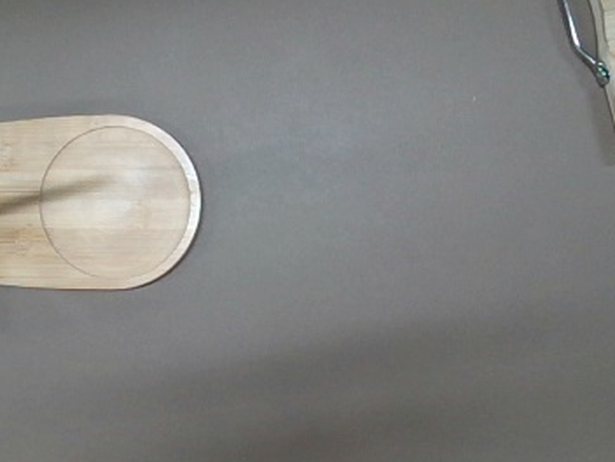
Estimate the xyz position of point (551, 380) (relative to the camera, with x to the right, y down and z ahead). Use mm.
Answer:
(190, 118, 541)

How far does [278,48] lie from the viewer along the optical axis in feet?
1.760

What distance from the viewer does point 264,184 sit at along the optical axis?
21.06 inches

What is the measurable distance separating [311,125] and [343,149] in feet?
0.103

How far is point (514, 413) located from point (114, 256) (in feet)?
1.109

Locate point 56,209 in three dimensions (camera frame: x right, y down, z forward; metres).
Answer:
(-0.198, -0.017, 0.521)

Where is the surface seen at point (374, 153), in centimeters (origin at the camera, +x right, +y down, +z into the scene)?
(5.2, -6.0, 53.8)

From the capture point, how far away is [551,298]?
54.2 centimetres

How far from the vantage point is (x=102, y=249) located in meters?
0.523

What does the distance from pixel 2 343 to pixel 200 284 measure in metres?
0.168

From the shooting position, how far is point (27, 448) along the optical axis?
526mm

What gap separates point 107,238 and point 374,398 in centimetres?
24.5

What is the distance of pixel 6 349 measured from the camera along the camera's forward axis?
526 mm

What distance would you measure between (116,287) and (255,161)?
148 millimetres

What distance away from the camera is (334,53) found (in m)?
0.538

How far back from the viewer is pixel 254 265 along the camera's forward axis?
1.752ft

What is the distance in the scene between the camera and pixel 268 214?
535 millimetres

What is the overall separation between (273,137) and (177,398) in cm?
22.0
